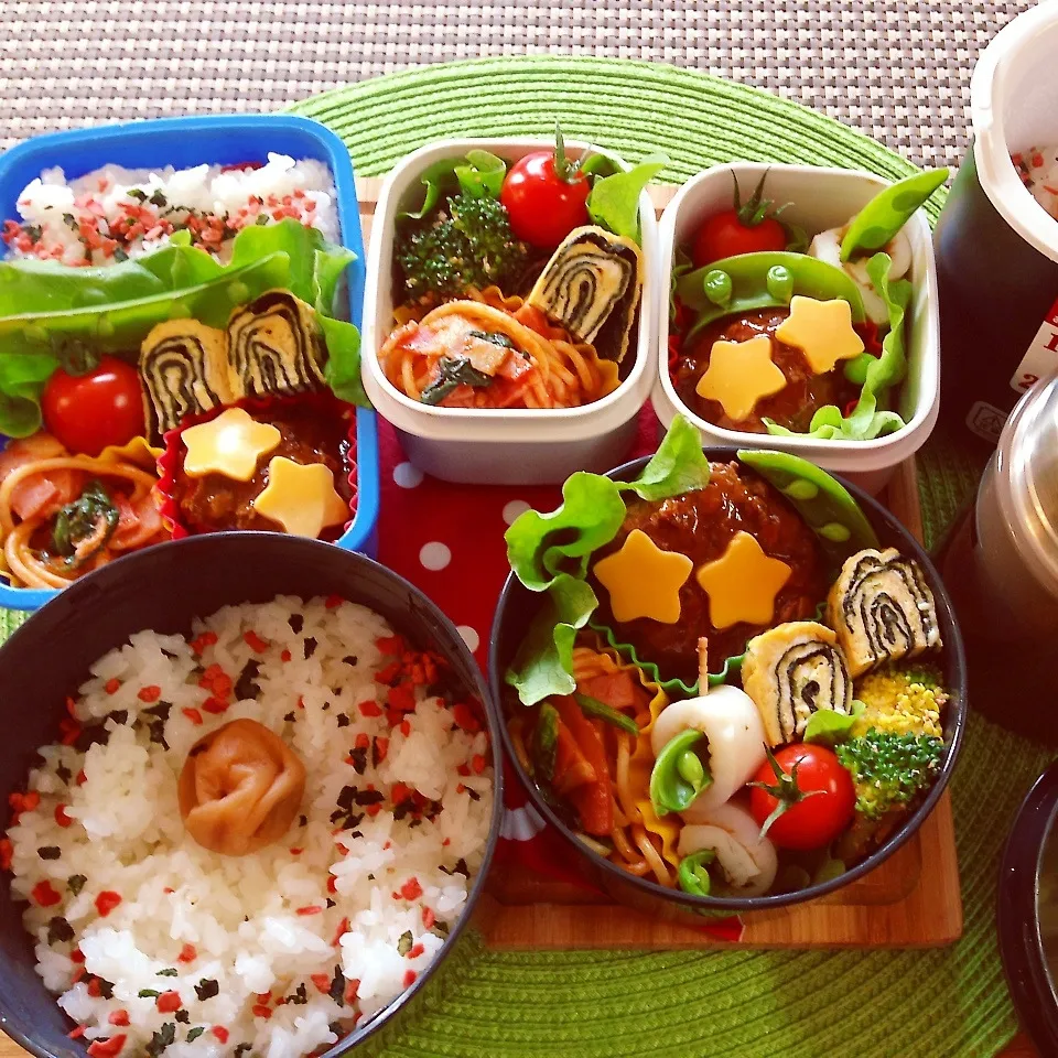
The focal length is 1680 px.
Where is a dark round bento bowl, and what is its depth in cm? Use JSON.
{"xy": [677, 899], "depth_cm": 41.6}
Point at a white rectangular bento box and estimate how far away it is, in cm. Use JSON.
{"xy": [497, 427], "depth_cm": 46.9}
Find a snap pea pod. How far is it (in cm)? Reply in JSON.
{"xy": [764, 285], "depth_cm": 49.9}
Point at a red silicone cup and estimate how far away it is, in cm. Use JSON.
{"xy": [251, 407], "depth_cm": 49.2}
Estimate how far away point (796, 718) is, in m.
0.439
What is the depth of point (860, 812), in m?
0.428
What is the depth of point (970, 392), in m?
0.506
